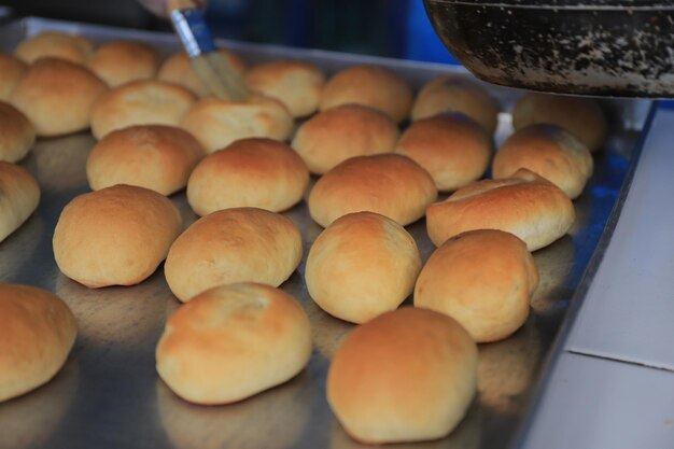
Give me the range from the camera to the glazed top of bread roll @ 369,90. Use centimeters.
106.9 cm
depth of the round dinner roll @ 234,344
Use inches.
28.1 in
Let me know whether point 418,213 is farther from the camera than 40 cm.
yep
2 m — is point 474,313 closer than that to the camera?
yep
